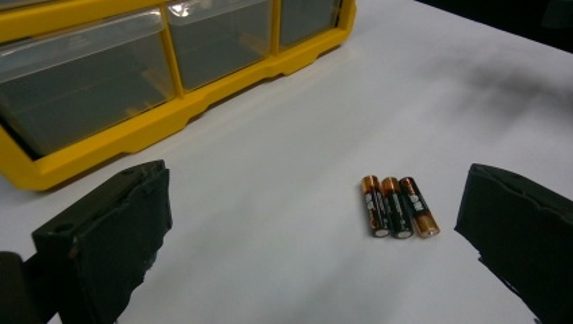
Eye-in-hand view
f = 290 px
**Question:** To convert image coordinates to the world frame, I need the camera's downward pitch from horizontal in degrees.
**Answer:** 48

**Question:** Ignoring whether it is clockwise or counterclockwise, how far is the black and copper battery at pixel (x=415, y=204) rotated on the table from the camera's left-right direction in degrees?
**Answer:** 81

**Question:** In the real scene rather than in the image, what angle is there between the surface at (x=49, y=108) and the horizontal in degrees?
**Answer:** 89

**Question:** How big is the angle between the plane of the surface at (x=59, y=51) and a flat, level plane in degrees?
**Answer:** 68

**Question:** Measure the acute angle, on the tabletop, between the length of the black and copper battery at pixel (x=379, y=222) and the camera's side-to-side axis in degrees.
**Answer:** 89

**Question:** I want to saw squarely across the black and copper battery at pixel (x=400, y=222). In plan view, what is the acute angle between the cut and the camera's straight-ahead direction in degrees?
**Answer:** 89

